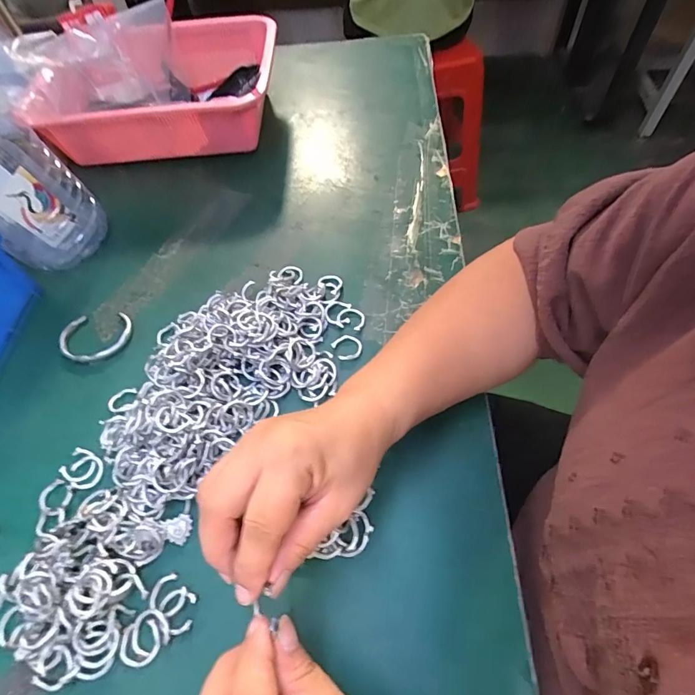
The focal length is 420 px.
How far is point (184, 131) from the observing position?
0.495 m

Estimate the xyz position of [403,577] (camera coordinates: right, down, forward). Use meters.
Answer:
(0.037, 0.154, 0.284)

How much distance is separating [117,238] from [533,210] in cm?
146.8

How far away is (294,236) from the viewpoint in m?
0.455

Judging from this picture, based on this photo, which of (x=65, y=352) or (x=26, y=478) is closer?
(x=26, y=478)

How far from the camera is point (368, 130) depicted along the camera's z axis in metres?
0.542

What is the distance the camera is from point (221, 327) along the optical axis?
368 millimetres

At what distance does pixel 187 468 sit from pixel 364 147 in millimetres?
421

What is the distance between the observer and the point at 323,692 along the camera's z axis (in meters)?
0.189

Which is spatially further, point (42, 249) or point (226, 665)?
point (42, 249)

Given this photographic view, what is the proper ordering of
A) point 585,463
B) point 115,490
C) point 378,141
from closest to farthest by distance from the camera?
point 585,463
point 115,490
point 378,141

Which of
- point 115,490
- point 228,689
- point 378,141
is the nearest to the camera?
point 228,689

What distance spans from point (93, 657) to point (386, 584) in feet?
0.624

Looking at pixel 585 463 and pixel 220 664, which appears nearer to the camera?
pixel 220 664

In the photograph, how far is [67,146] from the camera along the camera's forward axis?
0.512m

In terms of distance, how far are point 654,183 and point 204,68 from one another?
2.126ft

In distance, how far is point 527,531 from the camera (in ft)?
1.200

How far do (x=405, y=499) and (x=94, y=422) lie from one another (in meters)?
0.268

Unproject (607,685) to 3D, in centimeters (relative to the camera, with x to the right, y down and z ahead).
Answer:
(12.5, 16.2, 20.3)

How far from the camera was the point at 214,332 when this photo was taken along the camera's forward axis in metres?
0.370

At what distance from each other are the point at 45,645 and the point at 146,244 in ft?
1.188

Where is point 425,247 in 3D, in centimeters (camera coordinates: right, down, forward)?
(8.0, -10.2, 43.4)

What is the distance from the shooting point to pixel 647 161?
1829 mm
